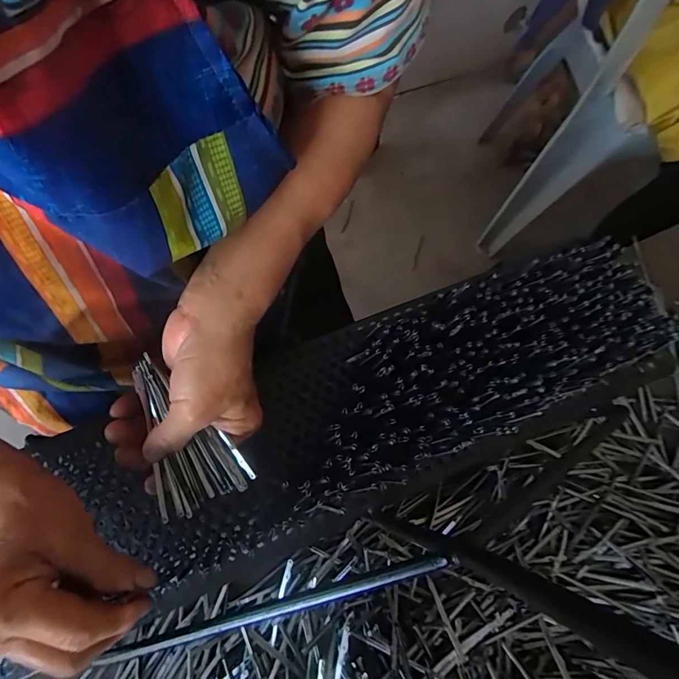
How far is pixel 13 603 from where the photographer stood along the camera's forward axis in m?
0.177

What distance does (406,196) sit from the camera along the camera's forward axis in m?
1.191

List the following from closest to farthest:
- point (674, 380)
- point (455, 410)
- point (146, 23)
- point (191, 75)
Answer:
1. point (146, 23)
2. point (191, 75)
3. point (455, 410)
4. point (674, 380)

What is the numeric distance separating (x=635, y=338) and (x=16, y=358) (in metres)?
0.497

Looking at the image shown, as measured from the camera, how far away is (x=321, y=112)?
0.947 feet

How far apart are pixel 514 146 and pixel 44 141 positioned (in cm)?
150.6

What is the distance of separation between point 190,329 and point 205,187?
8.5cm

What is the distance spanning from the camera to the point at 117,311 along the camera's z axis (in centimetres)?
29.6

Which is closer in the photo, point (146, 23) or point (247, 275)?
point (146, 23)

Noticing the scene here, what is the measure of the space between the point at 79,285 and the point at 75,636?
0.622 feet

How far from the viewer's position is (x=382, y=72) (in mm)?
285

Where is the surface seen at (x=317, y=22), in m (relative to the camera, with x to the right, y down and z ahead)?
(-0.014, -0.173, 0.234)

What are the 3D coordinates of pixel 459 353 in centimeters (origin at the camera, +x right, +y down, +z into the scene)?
(8.7, 1.1, 33.1)

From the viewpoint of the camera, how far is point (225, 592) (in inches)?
13.53

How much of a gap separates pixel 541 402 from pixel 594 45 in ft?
2.830

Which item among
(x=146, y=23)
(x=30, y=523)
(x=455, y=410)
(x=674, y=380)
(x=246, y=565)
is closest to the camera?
(x=146, y=23)

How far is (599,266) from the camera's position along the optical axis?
15.13 inches

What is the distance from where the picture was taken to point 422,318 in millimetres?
338

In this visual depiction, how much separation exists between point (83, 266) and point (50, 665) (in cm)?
21.4

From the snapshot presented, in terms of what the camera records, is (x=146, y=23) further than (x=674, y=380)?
No

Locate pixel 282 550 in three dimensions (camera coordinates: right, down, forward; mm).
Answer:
(-54, 187, 367)

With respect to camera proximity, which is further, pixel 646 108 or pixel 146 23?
pixel 646 108

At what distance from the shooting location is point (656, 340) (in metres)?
0.371
